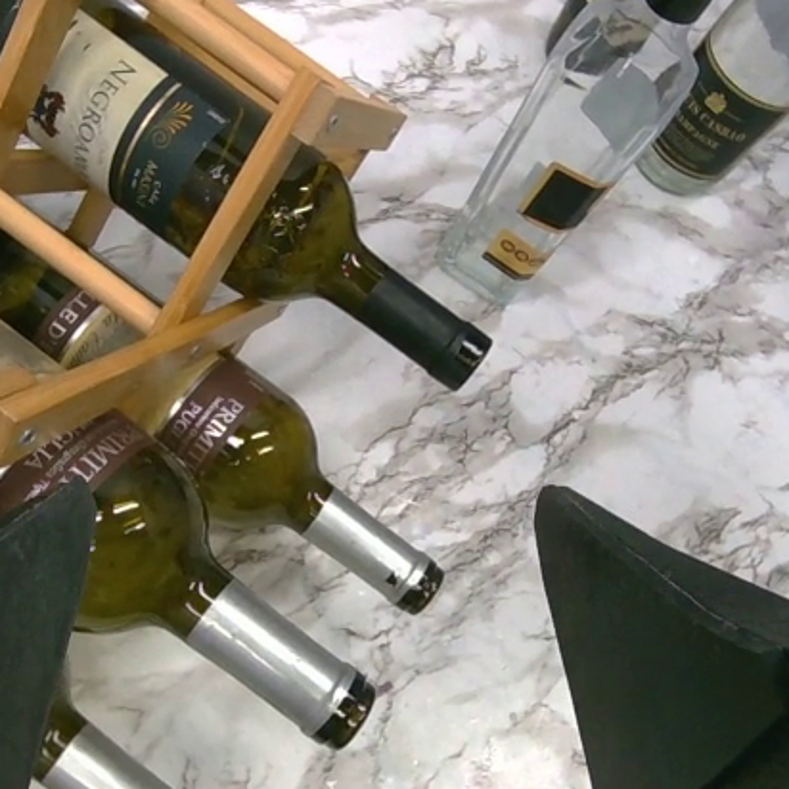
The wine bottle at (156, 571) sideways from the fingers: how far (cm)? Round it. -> I'd say 6cm to the left.
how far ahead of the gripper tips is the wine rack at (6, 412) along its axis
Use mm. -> Roughly 44mm.
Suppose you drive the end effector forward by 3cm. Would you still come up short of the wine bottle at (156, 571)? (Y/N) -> Y
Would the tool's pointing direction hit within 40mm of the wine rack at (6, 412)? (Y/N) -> N
